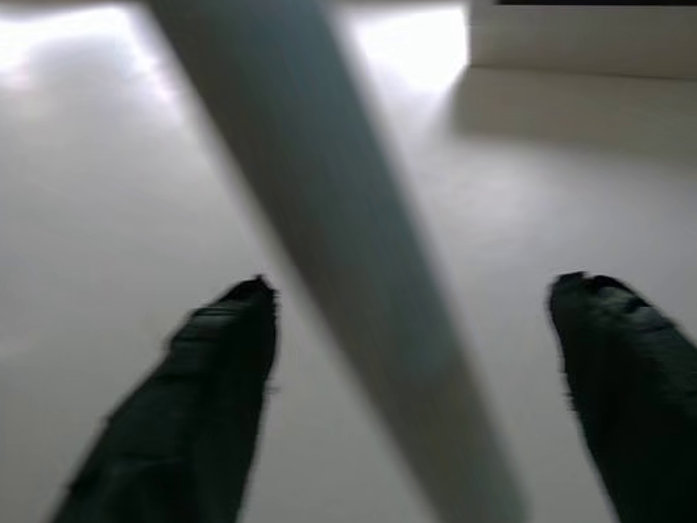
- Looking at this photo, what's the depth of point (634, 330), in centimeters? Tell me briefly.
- 7.6 centimeters or so.
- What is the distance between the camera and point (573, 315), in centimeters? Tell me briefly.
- It's about 8.6 centimeters away.
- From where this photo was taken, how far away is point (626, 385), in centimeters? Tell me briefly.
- It's 7.6 centimeters away.
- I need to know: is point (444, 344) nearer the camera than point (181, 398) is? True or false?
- false
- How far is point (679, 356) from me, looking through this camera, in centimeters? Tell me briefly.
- About 7.2 centimeters from the camera.
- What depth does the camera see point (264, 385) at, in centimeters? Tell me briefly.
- I'd say 9.2 centimeters.
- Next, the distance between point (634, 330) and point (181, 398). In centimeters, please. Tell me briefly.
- That's roughly 6.3 centimeters.
